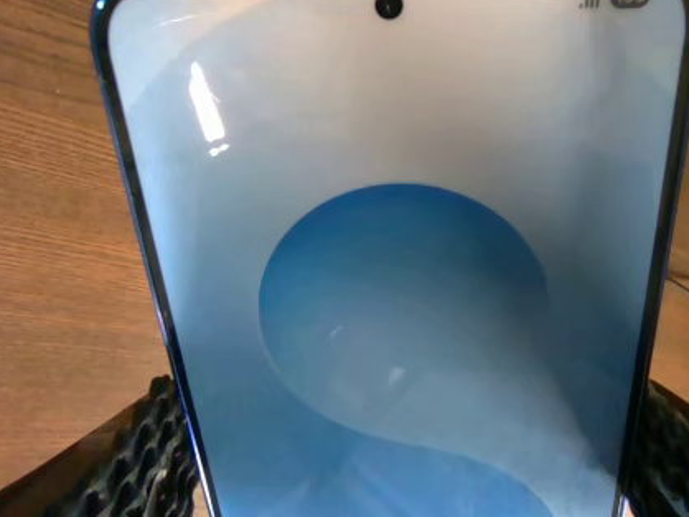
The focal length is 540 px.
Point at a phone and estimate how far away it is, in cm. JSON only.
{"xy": [403, 119], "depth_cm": 6.9}
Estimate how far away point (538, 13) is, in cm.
6.3
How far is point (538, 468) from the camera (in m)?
0.09
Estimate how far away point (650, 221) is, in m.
0.07
